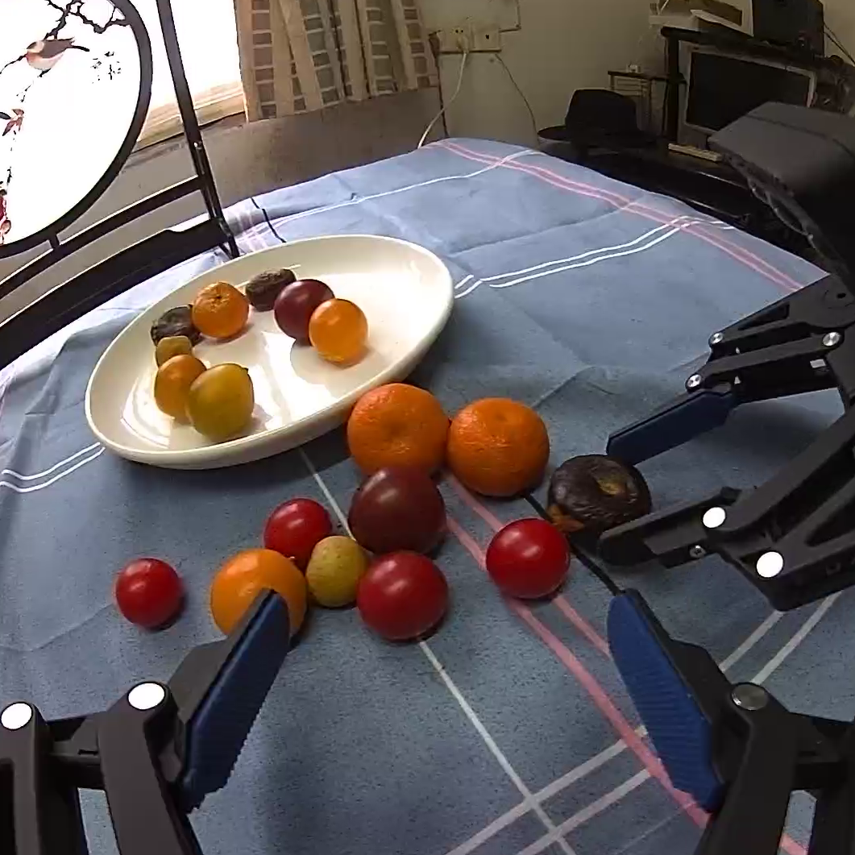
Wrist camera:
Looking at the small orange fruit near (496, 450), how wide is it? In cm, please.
4.2
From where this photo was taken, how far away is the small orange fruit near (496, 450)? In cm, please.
19.7
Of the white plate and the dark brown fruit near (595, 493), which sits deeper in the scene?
white plate
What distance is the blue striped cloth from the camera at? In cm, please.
13.0
